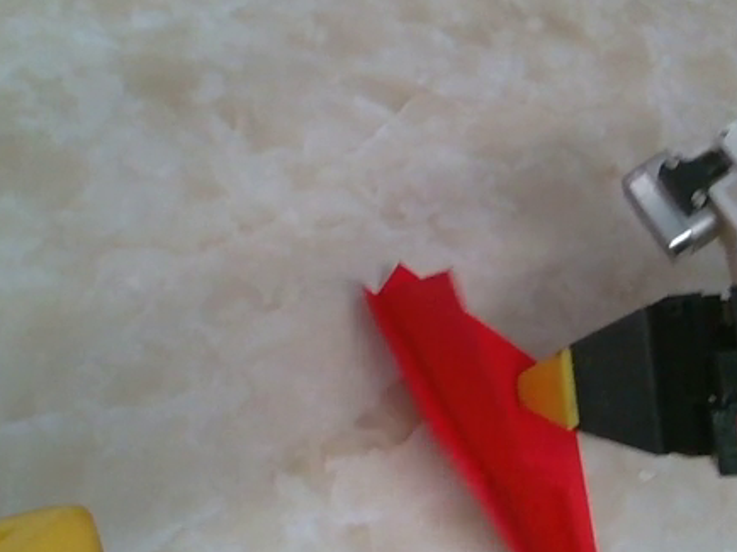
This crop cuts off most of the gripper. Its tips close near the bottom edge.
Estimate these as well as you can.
L/R of the tapering red paper at x=517, y=461 w.r.t. gripper ... Right
gripper approach offset of the tapering red paper at x=517, y=461 ... 16 centimeters
